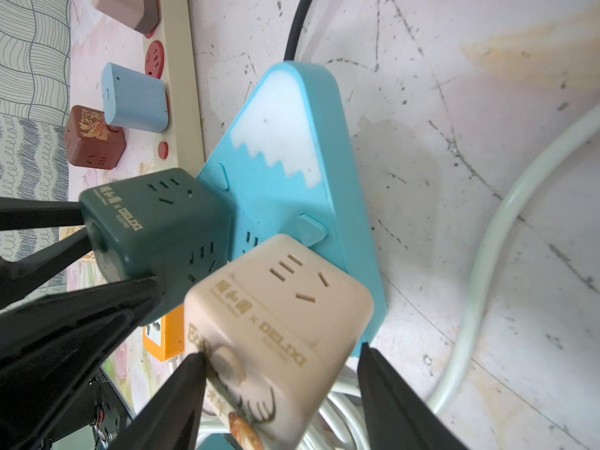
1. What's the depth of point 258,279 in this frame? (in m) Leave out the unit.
0.10
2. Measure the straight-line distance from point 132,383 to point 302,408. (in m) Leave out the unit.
0.40
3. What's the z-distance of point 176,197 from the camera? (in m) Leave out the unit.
0.13
